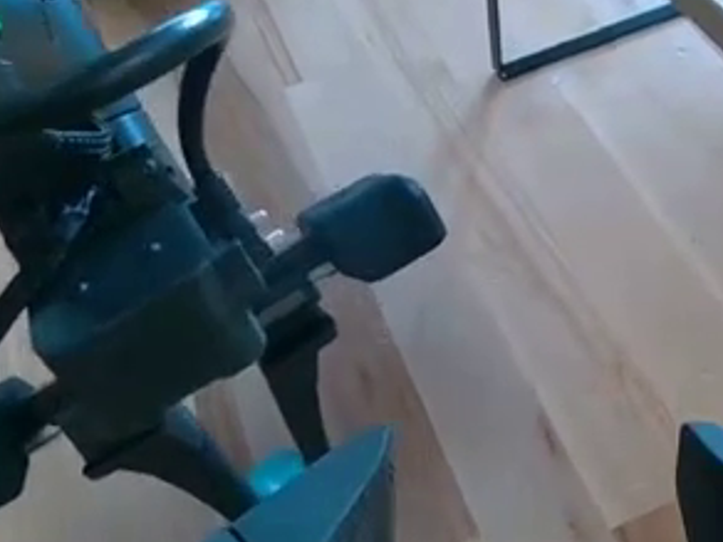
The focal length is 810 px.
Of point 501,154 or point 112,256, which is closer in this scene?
point 112,256

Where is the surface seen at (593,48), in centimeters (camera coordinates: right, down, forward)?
(12.8, -12.2, 43.4)

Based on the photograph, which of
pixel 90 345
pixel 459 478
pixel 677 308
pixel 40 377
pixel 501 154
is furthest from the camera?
pixel 501 154

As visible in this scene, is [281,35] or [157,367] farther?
[281,35]

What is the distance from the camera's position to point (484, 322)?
13.42 inches

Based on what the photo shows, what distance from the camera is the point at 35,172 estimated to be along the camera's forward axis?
0.203 meters

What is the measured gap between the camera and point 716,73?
1.329 ft

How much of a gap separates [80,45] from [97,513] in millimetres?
197

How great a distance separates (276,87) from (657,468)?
0.292 metres

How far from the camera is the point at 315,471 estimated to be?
89 millimetres

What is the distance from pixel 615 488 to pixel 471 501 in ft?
0.177

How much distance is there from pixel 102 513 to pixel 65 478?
0.96 inches

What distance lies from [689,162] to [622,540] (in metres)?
0.191

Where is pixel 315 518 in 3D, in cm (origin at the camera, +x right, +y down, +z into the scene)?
(-0.4, 2.3, 7.6)

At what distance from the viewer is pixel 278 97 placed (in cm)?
45.6

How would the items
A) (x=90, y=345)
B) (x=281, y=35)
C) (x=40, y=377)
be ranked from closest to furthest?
1. (x=90, y=345)
2. (x=40, y=377)
3. (x=281, y=35)

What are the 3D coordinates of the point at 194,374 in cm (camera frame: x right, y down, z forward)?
(-4.3, 2.8, 21.7)

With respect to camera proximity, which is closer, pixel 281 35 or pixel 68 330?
pixel 68 330

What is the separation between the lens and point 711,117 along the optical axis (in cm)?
38.8

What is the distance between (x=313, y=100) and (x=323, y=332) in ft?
0.655

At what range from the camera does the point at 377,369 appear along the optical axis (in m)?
0.338

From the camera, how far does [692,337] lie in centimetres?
31.6

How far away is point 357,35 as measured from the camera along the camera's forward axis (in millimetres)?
475
